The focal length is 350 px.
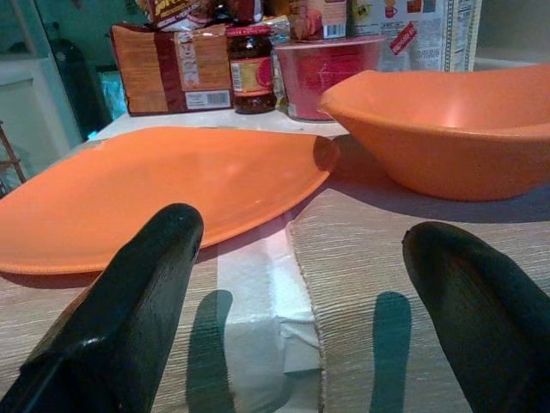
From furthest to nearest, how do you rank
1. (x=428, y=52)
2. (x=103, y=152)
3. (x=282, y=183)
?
(x=428, y=52), (x=103, y=152), (x=282, y=183)

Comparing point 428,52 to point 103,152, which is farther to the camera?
point 428,52

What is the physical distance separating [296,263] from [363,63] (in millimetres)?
295

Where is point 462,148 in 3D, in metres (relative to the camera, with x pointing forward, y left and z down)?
(0.155, -0.081, -0.025)

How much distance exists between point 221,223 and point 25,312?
0.316 feet

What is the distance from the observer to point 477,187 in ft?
0.621

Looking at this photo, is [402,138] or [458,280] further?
[402,138]

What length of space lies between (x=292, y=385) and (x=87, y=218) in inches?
6.24

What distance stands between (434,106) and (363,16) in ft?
0.826

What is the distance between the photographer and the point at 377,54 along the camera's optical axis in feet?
1.287

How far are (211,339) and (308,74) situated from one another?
32.8 cm

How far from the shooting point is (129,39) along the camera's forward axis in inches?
19.18

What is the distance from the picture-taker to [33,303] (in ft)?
0.523

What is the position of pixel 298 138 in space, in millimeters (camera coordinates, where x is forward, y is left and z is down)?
(301, -18, -56)

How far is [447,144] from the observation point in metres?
0.155

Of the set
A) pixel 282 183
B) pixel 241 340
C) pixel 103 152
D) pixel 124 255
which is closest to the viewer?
pixel 124 255

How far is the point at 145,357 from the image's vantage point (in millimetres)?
67

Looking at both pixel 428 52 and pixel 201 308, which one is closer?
pixel 201 308

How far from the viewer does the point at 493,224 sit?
7.26 inches

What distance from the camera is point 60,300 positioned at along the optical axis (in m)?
0.159

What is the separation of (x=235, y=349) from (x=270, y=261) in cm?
4.3

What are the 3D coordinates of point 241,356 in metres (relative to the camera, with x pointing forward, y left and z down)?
(0.150, 0.015, 0.065)

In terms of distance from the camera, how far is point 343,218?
202mm
